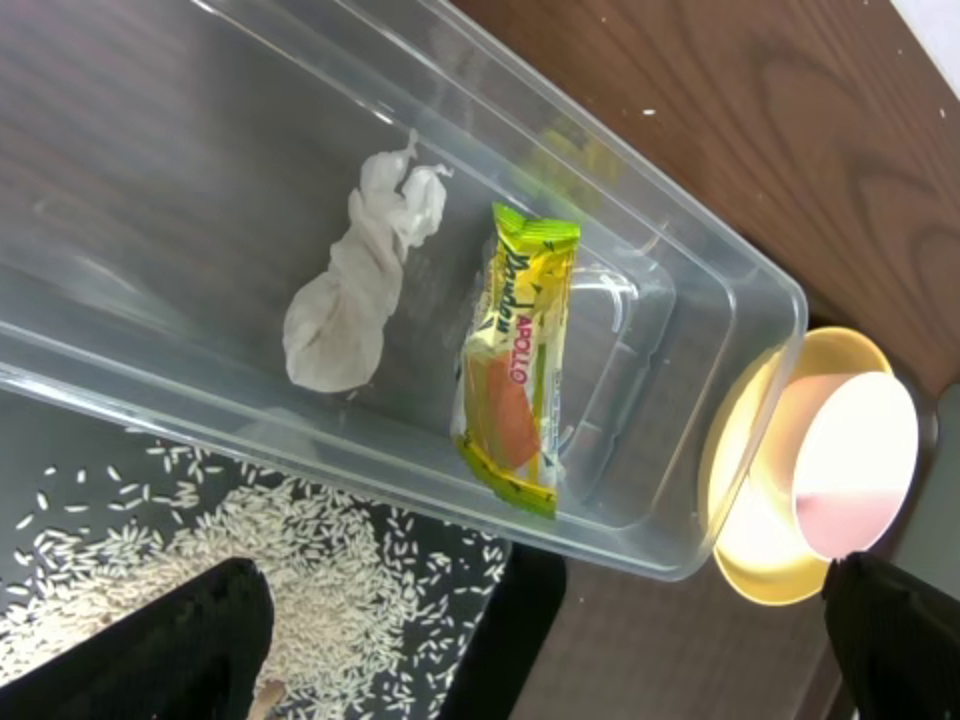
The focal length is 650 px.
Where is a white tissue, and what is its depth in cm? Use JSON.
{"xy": [345, 303], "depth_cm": 24.7}
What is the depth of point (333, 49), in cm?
25.4
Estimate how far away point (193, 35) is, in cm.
23.2
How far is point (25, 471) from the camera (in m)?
0.228
